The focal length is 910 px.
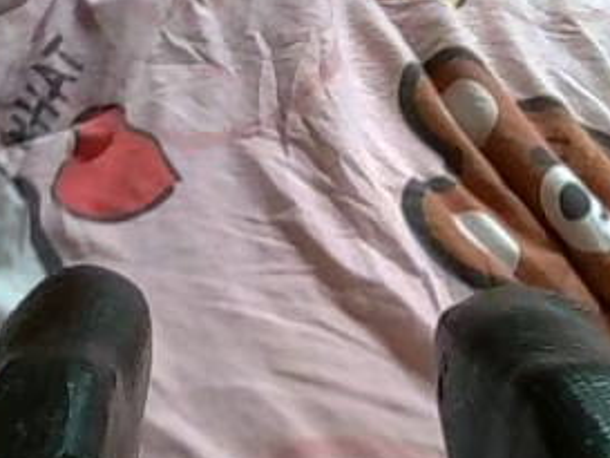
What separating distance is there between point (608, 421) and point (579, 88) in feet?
1.657

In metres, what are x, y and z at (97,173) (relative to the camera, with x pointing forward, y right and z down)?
(0.416, -0.098, -0.026)

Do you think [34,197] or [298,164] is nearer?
[34,197]

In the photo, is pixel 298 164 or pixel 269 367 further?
pixel 298 164

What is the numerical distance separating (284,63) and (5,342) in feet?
1.370

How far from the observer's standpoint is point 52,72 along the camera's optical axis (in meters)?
0.438

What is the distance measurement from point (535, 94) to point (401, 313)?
0.632 ft

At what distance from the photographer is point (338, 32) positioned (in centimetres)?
51.9

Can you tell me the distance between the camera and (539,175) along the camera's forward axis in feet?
1.564

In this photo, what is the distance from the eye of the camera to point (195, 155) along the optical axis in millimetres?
441

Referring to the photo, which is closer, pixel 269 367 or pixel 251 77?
pixel 269 367

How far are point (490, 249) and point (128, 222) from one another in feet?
0.572

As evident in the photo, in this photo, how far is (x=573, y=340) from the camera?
0.084 metres

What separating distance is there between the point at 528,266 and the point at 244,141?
15.1 centimetres

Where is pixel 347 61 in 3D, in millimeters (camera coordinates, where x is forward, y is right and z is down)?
(506, 22, -92)

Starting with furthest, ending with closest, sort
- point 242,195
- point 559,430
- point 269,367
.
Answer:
point 242,195 → point 269,367 → point 559,430

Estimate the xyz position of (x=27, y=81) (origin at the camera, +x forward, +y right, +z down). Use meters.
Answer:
(0.431, -0.135, -0.071)

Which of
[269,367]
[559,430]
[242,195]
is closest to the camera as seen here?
[559,430]

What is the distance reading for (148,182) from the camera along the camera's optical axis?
0.424 m

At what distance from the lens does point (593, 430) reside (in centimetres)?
6.7

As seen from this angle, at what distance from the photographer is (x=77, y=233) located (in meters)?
0.394

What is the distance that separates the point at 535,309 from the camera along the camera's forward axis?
3.74 inches

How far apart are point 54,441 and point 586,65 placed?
1.779ft
